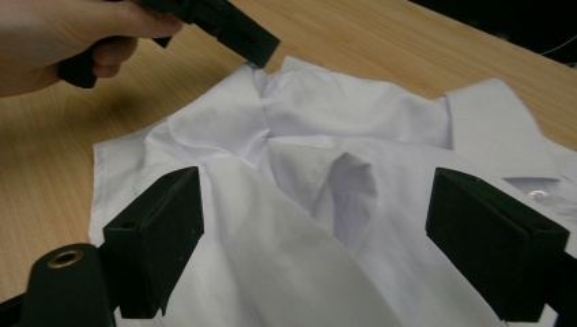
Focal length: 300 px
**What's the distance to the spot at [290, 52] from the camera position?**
roughly 33.4 centimeters

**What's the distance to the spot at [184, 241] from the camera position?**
roughly 8.3 centimeters

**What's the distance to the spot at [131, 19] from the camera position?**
roughly 16.4 centimeters

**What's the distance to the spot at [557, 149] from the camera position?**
roughly 22.8 centimeters

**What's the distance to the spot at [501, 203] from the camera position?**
roughly 7.3 centimeters

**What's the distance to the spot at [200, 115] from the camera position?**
roughly 18.2 centimeters

